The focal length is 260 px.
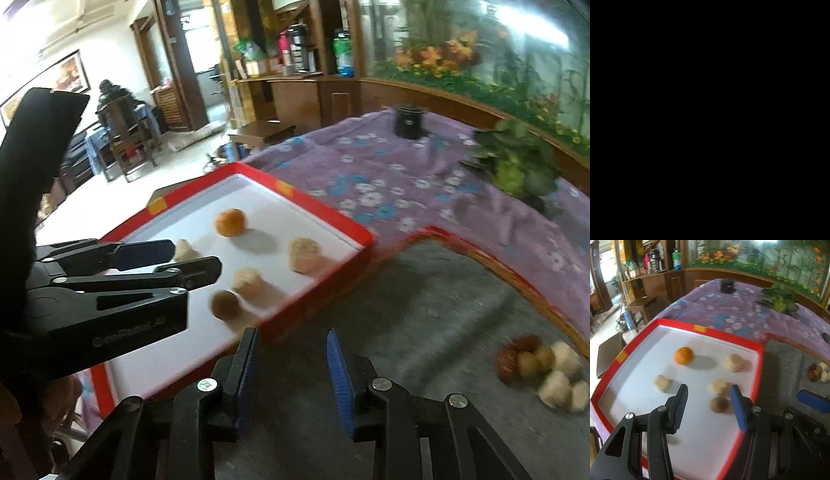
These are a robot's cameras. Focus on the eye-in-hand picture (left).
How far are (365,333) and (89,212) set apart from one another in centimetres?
305.7

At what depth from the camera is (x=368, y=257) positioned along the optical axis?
213 mm

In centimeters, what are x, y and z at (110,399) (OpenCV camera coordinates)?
(-14.8, 12.2, 13.5)

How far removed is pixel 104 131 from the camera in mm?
2369

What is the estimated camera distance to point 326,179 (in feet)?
1.151

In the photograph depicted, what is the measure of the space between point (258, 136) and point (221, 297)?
1.340 metres

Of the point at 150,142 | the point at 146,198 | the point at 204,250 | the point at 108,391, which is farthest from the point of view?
the point at 150,142

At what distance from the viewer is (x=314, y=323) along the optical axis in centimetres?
18.8

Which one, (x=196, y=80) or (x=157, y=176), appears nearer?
(x=157, y=176)

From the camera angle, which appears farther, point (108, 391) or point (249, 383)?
point (108, 391)

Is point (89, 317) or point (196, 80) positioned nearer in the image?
point (89, 317)

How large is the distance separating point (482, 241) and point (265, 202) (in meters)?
0.261

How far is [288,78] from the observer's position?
1.383m

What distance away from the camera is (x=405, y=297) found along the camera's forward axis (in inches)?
7.64

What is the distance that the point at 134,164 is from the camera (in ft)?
9.055

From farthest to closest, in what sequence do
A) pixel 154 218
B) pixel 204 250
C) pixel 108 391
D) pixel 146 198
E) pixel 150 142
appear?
1. pixel 150 142
2. pixel 146 198
3. pixel 154 218
4. pixel 204 250
5. pixel 108 391

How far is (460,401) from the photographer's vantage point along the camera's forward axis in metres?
0.057

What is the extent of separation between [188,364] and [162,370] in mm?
25

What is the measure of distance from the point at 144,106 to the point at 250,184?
3355 mm

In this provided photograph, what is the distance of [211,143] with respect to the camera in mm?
2773

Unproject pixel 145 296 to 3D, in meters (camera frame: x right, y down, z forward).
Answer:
(-0.062, 0.022, 0.091)

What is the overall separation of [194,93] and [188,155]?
1.252m

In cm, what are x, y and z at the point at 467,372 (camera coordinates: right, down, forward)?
(12.9, 9.2, 13.9)
